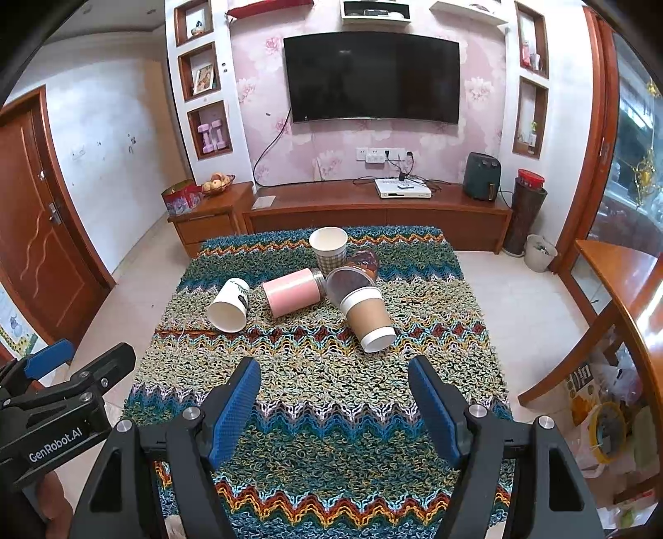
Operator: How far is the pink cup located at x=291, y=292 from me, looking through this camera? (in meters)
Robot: 0.423 m.
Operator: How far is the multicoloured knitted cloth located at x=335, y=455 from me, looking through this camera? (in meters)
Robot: 0.279 m.
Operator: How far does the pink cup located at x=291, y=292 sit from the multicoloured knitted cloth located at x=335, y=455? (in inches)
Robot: 10.3 in.
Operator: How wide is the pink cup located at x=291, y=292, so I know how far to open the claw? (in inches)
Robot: 2.4 in.
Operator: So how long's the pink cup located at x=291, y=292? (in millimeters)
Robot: 99 mm.
